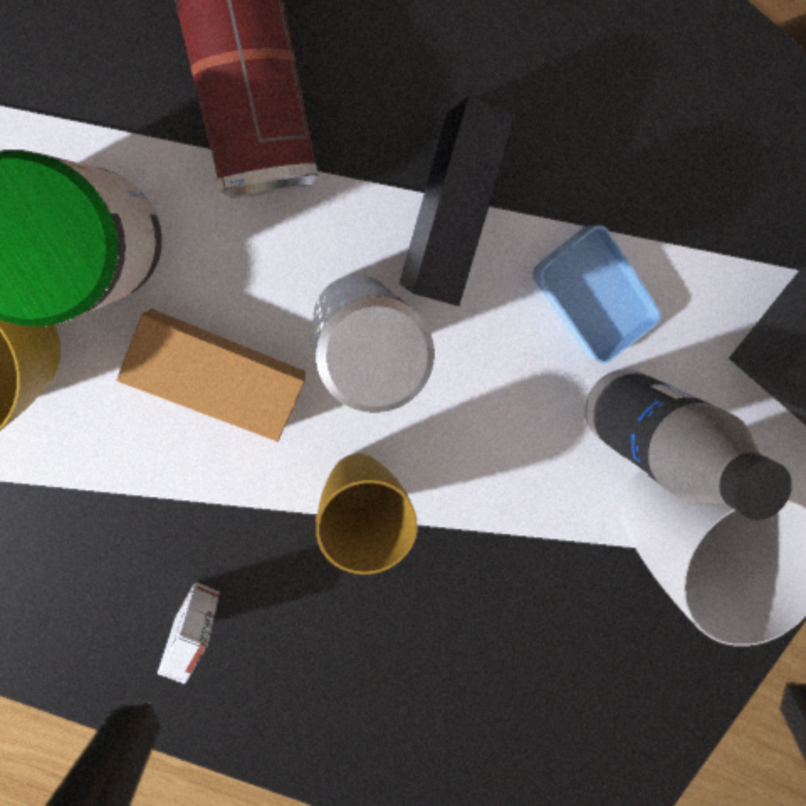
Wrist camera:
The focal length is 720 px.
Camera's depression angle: 74 deg
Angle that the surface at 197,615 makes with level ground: 89 deg
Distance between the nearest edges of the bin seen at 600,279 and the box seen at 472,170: 2.1 in
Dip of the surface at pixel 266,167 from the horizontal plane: 2 deg
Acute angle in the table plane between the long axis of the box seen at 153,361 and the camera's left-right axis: 24 deg
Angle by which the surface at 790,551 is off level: 87 deg
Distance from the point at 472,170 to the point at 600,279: 5.2 in
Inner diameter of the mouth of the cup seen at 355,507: 2.1 in
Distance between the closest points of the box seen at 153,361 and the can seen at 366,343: 0.8 in
